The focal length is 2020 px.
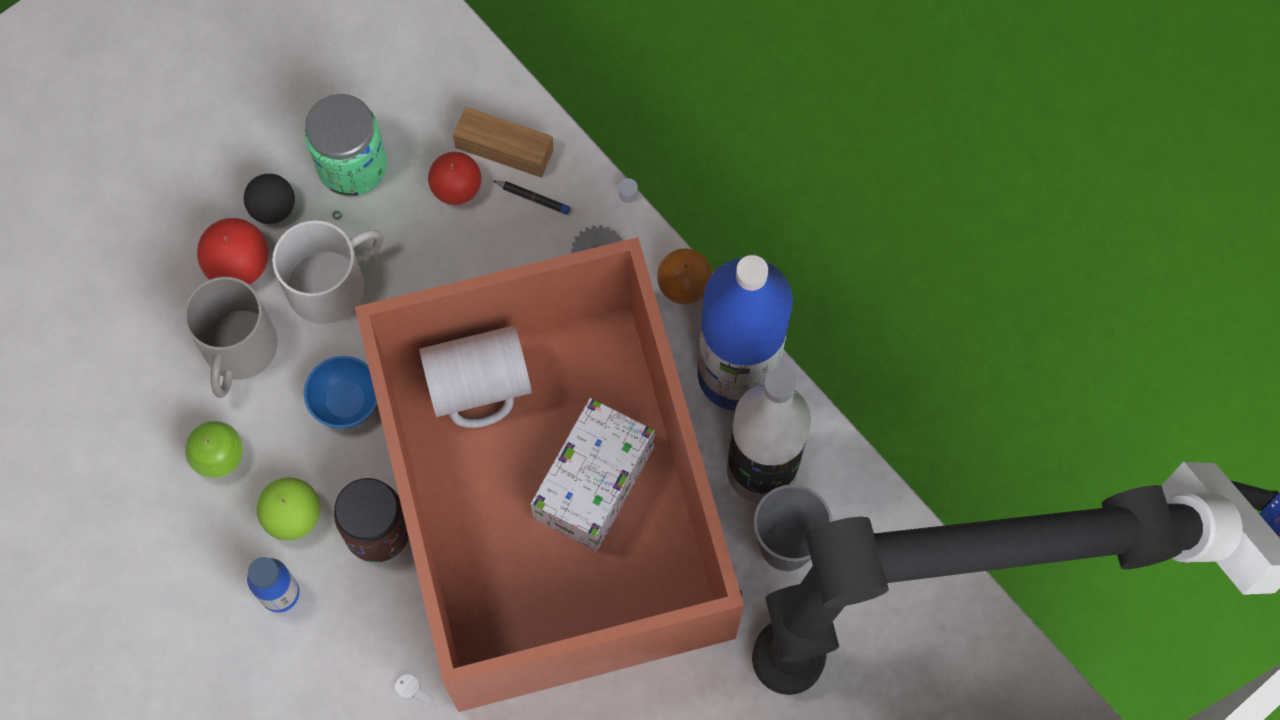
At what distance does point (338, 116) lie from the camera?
7.222ft

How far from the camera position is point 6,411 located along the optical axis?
220.9 centimetres

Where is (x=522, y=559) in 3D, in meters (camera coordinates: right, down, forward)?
(-0.125, 0.212, 2.153)

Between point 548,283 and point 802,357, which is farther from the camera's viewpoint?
point 802,357

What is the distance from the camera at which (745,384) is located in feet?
6.96

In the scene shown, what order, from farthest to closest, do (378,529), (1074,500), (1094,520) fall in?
(1074,500)
(378,529)
(1094,520)

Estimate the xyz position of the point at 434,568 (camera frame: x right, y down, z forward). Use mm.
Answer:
(-214, 217, 2103)

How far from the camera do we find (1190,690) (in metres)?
2.74

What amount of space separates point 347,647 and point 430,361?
0.31m

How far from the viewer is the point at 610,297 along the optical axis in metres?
2.20

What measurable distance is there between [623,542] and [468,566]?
16.7cm

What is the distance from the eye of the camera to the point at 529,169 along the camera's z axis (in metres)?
2.29

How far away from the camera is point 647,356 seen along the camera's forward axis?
2190mm

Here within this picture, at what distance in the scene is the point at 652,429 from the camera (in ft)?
6.99

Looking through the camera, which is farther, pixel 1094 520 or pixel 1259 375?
pixel 1259 375

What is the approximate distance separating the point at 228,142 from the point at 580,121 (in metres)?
0.80

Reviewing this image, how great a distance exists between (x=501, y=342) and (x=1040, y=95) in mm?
1225
